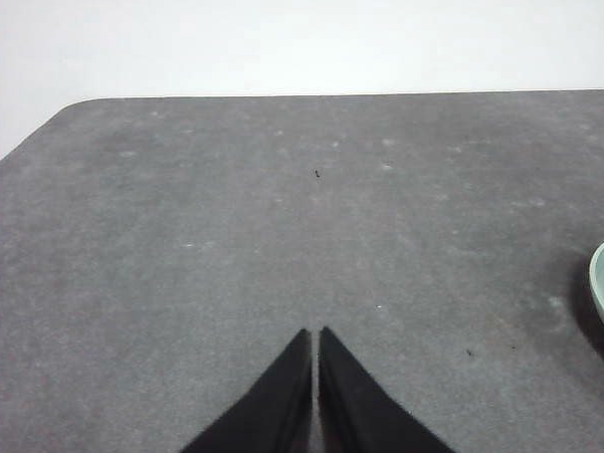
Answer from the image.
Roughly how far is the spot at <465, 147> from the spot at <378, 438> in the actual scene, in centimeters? Best guess: 51.4 centimeters.
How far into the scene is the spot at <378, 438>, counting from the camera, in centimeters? 7.2 centimeters.
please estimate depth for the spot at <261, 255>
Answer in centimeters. I'd estimate 35.4 centimeters.
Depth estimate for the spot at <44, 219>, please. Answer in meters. Roughly 0.401 meters.
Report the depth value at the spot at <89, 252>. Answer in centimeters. I'd estimate 35.9 centimeters.
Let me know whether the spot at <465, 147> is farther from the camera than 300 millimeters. yep
